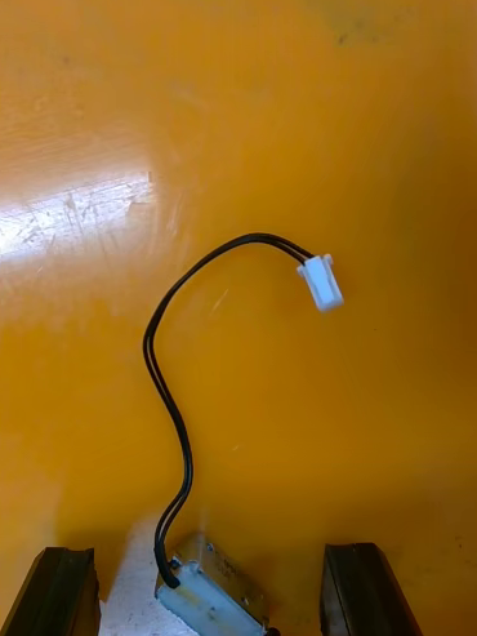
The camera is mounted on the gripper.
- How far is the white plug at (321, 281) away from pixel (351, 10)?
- 4.4 cm
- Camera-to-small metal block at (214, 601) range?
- 9.4 cm
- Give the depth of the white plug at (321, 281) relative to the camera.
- 8.8 cm
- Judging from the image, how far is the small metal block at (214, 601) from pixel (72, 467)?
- 3.7 cm
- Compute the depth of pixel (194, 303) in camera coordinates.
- 9.2 cm
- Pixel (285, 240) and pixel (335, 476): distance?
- 4.7 cm
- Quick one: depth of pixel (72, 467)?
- 9.7 cm
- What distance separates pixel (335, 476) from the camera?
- 9.9 cm
